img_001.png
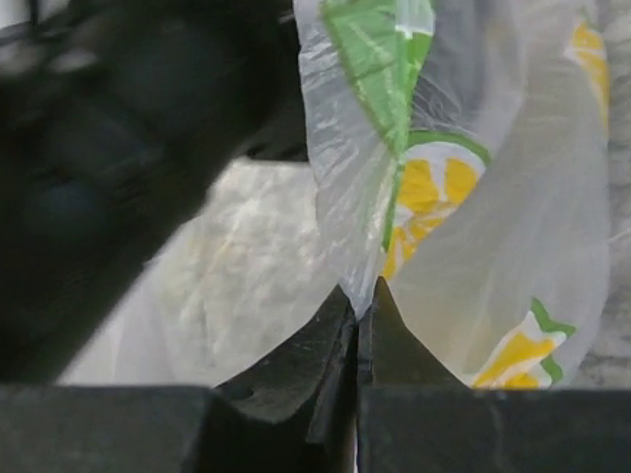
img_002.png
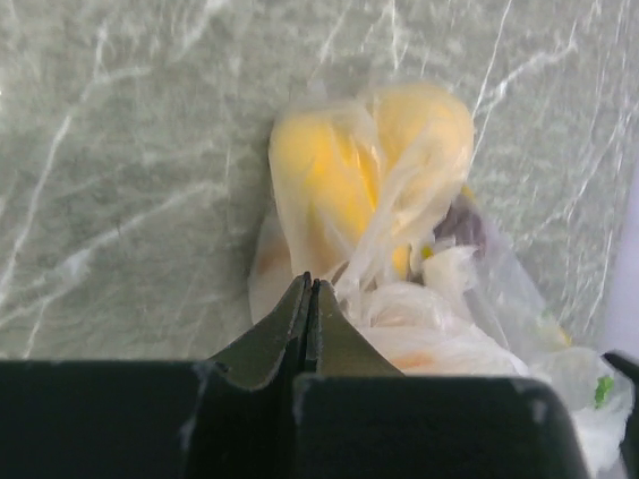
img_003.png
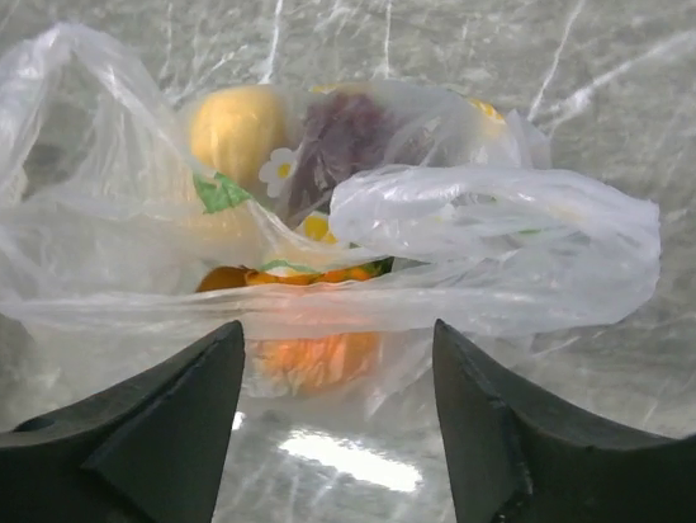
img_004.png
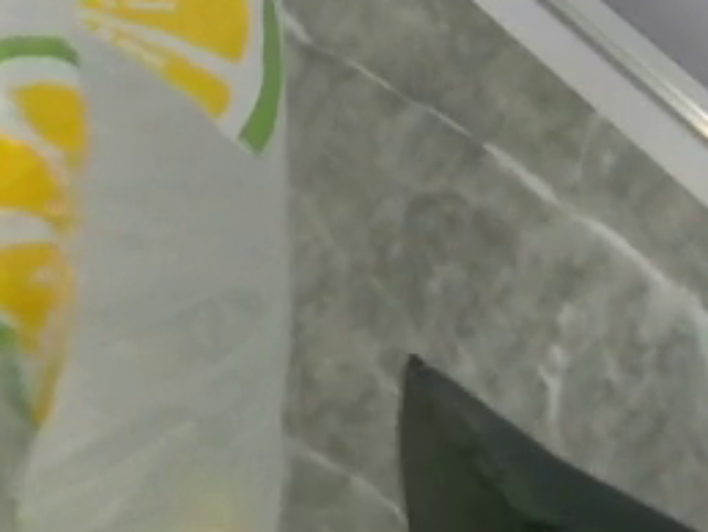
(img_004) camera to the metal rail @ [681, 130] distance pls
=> The depth is 409 millimetres.
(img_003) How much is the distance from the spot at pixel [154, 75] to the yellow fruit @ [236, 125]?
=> It's about 204 millimetres.
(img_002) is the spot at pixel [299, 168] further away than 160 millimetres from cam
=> yep
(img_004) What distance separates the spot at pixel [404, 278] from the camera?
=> 385 millimetres.
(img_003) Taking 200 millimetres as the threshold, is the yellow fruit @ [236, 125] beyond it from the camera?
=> yep
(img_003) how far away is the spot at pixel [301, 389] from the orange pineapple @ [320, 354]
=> 27 millimetres
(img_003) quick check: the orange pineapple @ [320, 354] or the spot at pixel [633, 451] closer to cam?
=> The spot at pixel [633, 451], by the look of it.
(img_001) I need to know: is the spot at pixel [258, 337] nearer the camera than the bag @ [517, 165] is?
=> nope
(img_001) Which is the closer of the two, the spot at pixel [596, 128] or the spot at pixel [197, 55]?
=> Pretty sure it's the spot at pixel [197, 55].
